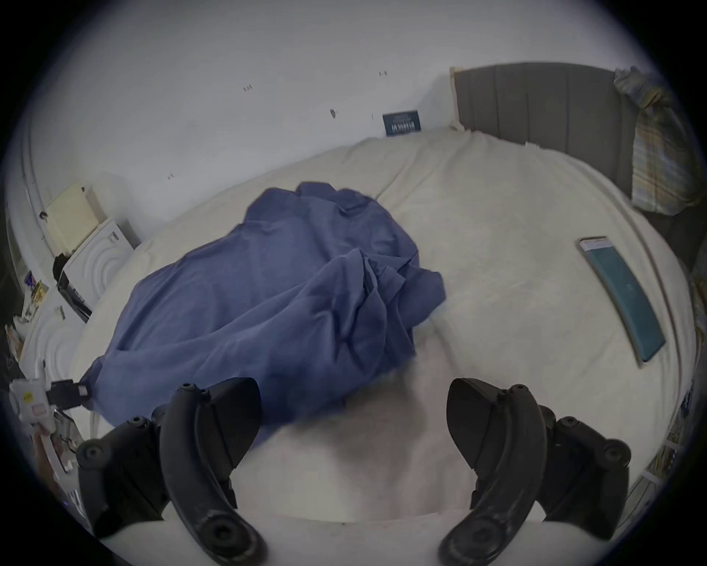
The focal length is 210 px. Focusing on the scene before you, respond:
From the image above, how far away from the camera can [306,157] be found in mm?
887

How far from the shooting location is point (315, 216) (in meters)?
0.328

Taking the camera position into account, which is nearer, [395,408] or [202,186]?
[395,408]

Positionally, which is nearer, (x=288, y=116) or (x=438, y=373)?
(x=438, y=373)

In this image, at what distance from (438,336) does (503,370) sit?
52mm

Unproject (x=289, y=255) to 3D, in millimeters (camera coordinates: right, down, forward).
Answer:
(-92, -40, 294)

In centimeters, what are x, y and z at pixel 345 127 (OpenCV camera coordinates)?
(-3.5, -72.8, 80.7)

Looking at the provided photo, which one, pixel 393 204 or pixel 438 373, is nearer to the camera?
pixel 438 373

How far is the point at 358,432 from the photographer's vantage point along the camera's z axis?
0.346 feet

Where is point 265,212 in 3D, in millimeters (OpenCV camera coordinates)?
(-181, -146, 393)

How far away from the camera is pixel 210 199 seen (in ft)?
2.704

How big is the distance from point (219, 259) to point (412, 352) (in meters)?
0.366

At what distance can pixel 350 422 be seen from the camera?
11.1cm

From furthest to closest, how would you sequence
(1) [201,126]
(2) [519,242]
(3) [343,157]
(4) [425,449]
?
(1) [201,126], (3) [343,157], (2) [519,242], (4) [425,449]

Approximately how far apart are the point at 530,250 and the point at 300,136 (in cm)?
102.3

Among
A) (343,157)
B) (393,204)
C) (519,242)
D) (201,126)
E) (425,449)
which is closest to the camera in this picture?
(425,449)

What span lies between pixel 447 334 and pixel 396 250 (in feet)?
0.360

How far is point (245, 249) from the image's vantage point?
0.341 m

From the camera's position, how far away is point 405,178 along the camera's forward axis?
0.309 meters

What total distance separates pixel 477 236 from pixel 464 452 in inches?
7.54

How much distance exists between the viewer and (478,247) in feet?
0.588

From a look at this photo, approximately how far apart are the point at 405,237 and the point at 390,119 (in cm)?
93.2

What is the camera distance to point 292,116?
0.743 m
